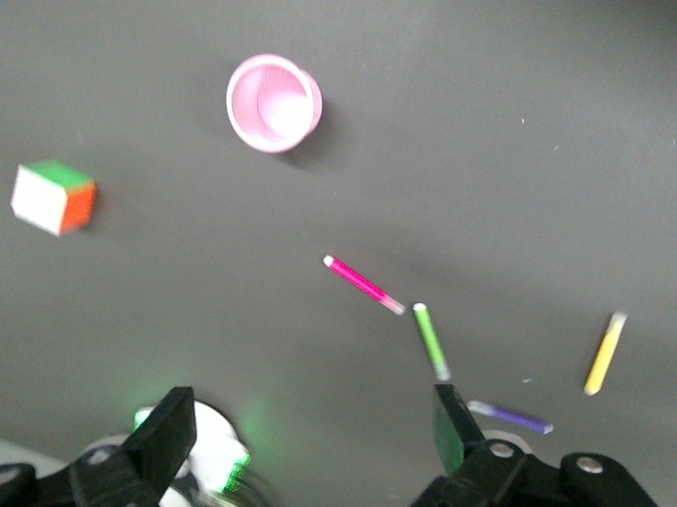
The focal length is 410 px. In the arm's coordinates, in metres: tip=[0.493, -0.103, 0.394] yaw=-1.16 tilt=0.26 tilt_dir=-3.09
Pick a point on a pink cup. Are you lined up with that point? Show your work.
Pink cup: pixel (272, 102)
Going straight down, the gripper lands at: (360, 206)
Offset right in the image ≈ -0.107 m
Offset up in the image ≈ 0.132 m
Image right, in the arm's axes = (cos(yaw), sin(yaw)) = (cos(-1.16), sin(-1.16)) = (0.399, -0.917)
Image up, in the arm's axes = (-sin(yaw), cos(yaw)) = (0.917, 0.399)
Move = offset right × image right + offset up × image up = -0.107 × (0.399, -0.917) + 0.132 × (0.917, 0.399) = (0.078, 0.151) m
Target = tip + move = (0.493, -0.103) + (0.078, 0.151) = (0.571, 0.048) m
Distance to move = √(0.078² + 0.151²) = 0.170 m
Lined up (within 0.02 m)? 0.170 ≥ 0.02, so no
